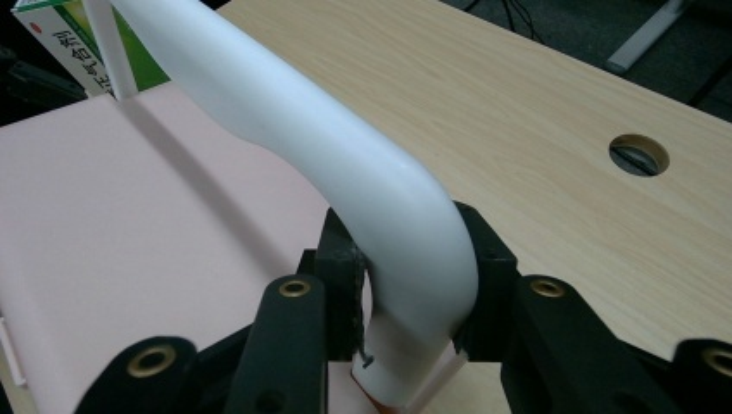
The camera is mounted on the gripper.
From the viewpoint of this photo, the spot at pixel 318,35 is 482 millimetres away.
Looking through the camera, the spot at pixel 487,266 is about 76 millimetres away.
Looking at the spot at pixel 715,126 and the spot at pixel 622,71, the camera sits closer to the spot at pixel 715,126.
